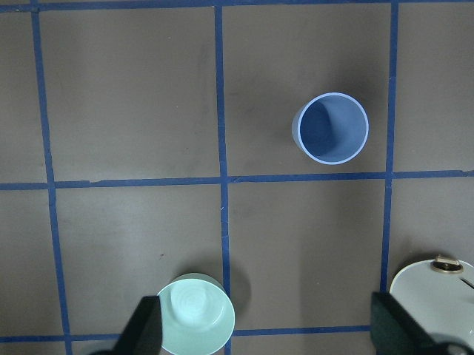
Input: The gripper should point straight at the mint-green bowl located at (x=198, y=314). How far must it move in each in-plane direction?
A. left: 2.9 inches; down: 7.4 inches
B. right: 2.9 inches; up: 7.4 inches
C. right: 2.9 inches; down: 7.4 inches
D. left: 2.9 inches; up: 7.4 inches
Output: A
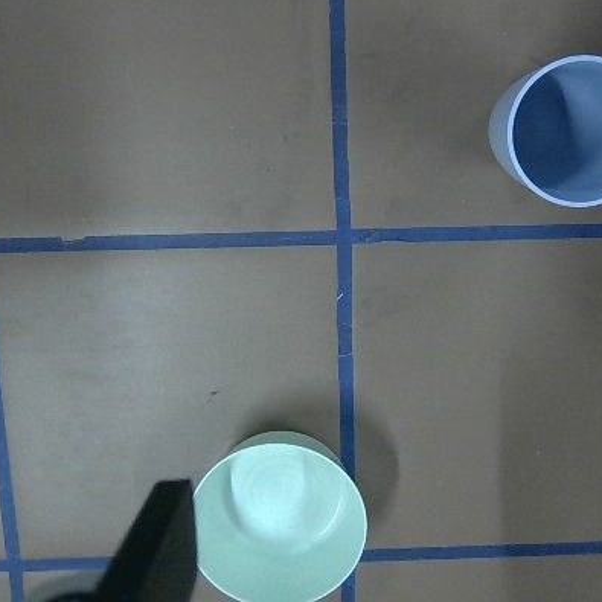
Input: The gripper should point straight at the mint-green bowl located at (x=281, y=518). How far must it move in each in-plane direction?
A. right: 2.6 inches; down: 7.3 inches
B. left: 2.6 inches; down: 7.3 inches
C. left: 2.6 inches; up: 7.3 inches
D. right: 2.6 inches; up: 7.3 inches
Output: B
